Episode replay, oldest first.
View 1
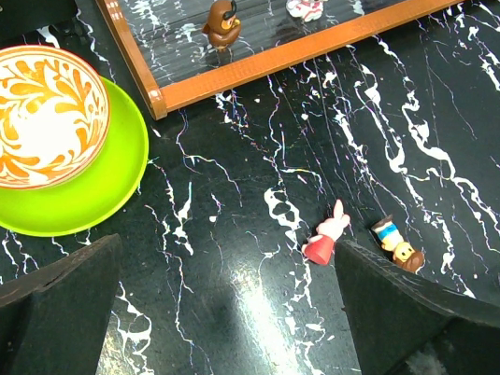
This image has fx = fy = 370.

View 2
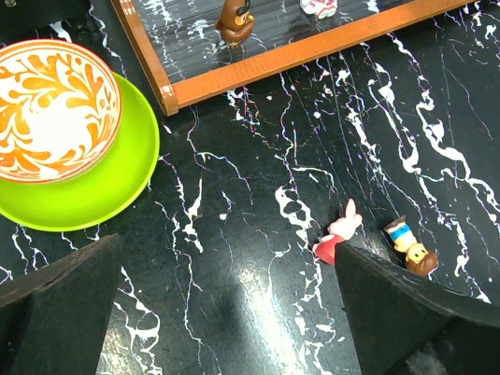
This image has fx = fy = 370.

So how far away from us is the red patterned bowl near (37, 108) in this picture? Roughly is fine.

approximately 29 cm

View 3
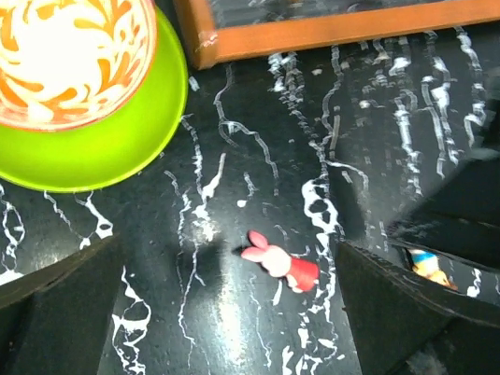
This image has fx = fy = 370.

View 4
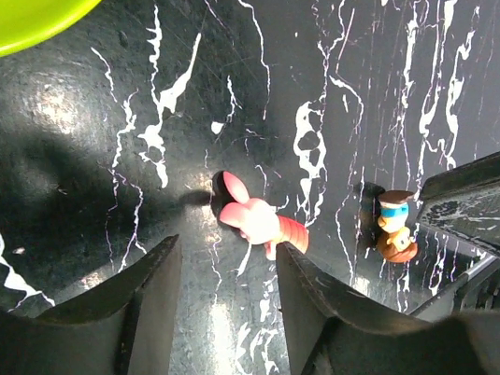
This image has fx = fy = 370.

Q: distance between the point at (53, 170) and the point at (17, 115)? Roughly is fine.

approximately 2 cm

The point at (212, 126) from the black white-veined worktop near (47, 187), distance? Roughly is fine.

approximately 7 cm

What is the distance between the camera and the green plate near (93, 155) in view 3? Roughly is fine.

approximately 24 cm

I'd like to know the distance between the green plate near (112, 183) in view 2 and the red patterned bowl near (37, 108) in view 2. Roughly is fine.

approximately 9 cm

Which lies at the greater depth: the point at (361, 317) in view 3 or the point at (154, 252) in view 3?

the point at (154, 252) in view 3

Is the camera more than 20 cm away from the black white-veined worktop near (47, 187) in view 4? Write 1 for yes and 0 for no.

0

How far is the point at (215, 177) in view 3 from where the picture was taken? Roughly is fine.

approximately 27 cm

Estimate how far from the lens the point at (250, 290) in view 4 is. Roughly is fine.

approximately 20 cm

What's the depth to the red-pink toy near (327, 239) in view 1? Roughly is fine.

approximately 31 cm

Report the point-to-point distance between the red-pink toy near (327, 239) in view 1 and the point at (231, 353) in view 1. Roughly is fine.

approximately 12 cm

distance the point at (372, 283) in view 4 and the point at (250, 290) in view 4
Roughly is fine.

approximately 13 cm

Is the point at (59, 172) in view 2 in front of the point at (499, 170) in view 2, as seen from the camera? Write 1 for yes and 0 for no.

1

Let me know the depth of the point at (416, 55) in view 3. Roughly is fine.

approximately 33 cm

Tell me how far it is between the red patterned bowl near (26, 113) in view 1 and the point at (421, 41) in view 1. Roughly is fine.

approximately 40 cm

